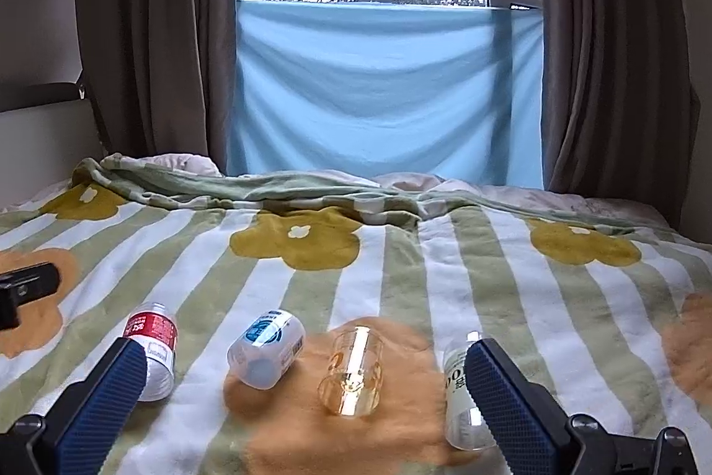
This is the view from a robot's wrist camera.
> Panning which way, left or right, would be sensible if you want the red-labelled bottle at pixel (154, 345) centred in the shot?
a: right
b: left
b: left
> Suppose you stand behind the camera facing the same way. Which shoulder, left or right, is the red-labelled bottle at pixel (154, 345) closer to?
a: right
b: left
b: left
